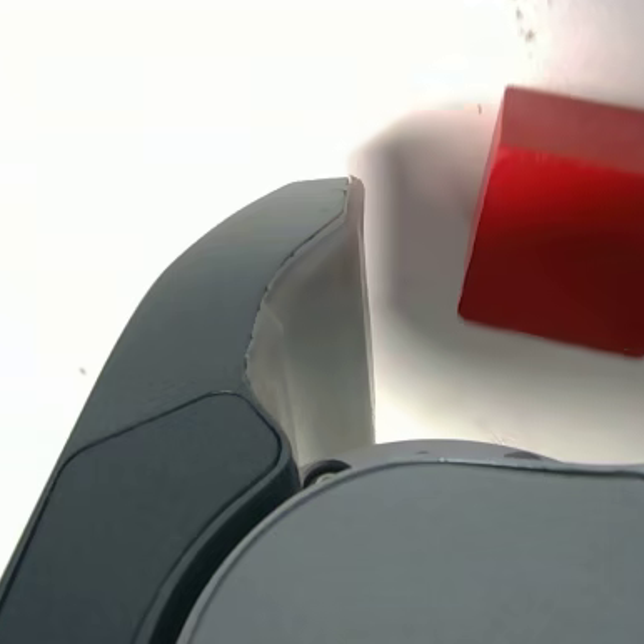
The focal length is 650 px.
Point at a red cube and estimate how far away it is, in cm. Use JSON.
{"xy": [599, 194], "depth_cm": 11.8}
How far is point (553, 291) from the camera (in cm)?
12.9
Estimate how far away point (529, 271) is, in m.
0.128
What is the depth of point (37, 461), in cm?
27.1
